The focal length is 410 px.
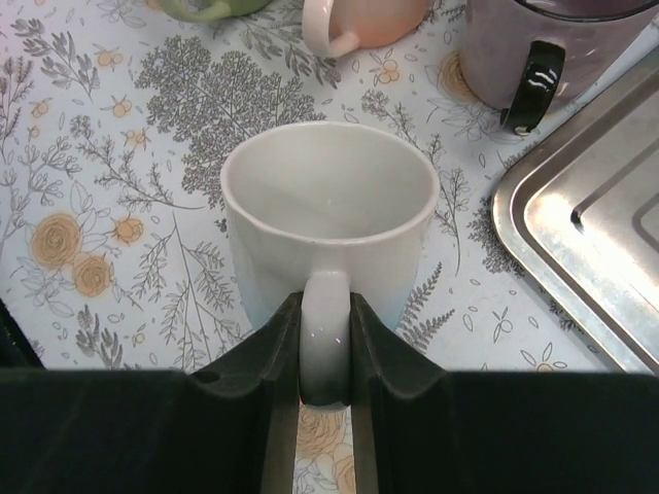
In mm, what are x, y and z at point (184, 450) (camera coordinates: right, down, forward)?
(-13, 18, 37)

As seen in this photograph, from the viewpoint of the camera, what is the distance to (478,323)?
230 millimetres

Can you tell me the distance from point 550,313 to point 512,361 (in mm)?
35

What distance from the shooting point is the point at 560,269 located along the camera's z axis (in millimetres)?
227

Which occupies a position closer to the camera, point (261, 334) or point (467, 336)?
point (261, 334)

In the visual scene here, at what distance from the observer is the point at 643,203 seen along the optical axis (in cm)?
22.8

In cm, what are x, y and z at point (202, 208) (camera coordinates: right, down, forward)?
(-8.5, -2.9, 27.0)

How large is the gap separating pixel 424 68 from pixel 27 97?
0.301 meters

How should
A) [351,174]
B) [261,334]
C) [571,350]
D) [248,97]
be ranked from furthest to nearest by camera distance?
[248,97], [571,350], [351,174], [261,334]

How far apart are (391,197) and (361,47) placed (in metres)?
0.146

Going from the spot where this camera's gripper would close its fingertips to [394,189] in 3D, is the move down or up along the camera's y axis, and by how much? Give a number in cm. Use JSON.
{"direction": "up", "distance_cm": 4.6}

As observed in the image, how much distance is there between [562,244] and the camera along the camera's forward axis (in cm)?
23.0

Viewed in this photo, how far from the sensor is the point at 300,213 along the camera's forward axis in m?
0.200

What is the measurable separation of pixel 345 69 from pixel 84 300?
23.5 cm

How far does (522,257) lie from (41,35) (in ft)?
1.288

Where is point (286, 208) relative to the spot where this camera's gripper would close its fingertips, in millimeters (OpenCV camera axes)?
(-19, -40, 46)

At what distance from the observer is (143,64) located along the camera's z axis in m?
0.300

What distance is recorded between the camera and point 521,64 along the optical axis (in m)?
0.195

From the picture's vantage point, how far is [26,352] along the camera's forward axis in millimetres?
270

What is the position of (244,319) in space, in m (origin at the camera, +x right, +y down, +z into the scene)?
(-0.053, 0.042, 0.251)

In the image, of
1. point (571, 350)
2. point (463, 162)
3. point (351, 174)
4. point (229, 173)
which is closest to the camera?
point (229, 173)

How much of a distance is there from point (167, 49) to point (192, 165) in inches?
3.83

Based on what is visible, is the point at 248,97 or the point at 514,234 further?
the point at 248,97

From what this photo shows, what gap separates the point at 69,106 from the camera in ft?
0.994

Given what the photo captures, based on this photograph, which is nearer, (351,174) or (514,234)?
(351,174)

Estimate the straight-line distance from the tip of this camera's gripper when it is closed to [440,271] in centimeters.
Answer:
11.2

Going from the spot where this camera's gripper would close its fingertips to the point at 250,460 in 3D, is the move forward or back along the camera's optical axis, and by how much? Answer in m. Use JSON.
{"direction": "back", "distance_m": 0.091}
